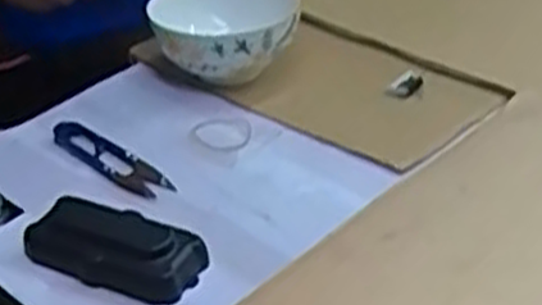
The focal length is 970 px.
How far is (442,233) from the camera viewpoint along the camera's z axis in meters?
0.44

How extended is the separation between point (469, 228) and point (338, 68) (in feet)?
1.02

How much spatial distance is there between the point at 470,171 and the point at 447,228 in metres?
0.05

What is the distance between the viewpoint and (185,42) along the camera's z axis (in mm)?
706

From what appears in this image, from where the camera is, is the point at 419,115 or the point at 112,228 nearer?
the point at 112,228

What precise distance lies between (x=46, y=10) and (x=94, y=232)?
0.738ft

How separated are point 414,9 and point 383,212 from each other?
394 mm

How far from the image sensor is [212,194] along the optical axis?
0.63 meters

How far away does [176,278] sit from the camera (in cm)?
55.2

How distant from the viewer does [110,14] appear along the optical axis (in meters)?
0.78

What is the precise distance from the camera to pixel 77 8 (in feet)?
2.44

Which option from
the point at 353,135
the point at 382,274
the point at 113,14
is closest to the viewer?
the point at 382,274

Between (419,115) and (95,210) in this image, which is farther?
(419,115)

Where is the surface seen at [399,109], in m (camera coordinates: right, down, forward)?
(0.093, -0.031, 0.708)

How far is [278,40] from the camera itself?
2.355 ft

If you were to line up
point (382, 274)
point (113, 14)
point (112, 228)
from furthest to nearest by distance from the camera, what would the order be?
point (113, 14), point (112, 228), point (382, 274)

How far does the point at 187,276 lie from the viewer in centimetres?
55.9

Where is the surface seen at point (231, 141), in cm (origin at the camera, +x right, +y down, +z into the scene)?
(-2.8, -0.8, 68.8)

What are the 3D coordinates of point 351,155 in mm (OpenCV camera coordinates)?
(55, 2, 657)

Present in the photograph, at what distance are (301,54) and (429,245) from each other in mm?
340

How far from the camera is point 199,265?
22.30 inches

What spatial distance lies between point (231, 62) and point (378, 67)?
113 mm

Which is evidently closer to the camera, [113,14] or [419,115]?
[419,115]
